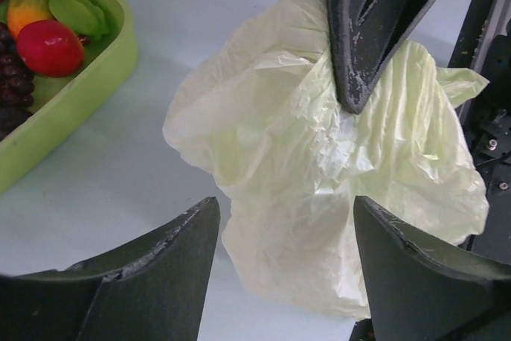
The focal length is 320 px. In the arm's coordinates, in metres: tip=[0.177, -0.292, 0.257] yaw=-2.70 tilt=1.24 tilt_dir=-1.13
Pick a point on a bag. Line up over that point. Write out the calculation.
Bag: pixel (320, 170)
Going straight down, the gripper lands at: (285, 203)
Error right in the image ≈ 0.016 m
Error up in the image ≈ 0.011 m
Image right, in the arm's axes = (cos(yaw), sin(yaw)) = (cos(-2.70), sin(-2.70)) = (-0.904, -0.427)
Image up, in the arm's axes = (-sin(yaw), cos(yaw)) = (0.427, -0.904)
Move = error right × image right + error up × image up = 0.016 × (-0.904, -0.427) + 0.011 × (0.427, -0.904) = (-0.010, -0.017) m
Target = tip + move = (0.177, -0.292) + (-0.010, -0.017) = (0.167, -0.309) m
Length of the move = √((-0.010)² + (-0.017)²) = 0.01972 m
Lined up before moving (within 0.02 m)? 0.01972 < 0.02, so yes
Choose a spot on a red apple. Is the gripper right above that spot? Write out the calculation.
Red apple: pixel (49, 47)
Going straight down, the gripper lands at: (285, 203)
Error right in the image ≈ -0.312 m
Error up in the image ≈ 0.256 m
Image right, in the arm's axes = (cos(yaw), sin(yaw)) = (cos(-2.70), sin(-2.70)) = (-0.904, -0.427)
Image up, in the arm's axes = (-sin(yaw), cos(yaw)) = (0.427, -0.904)
Move = error right × image right + error up × image up = -0.312 × (-0.904, -0.427) + 0.256 × (0.427, -0.904) = (0.391, -0.098) m
Target = tip + move = (0.177, -0.292) + (0.391, -0.098) = (0.568, -0.390) m
Length of the move = √(0.391² + (-0.098)²) = 0.403 m
Lined up (within 0.02 m)? 0.403 ≥ 0.02, so no
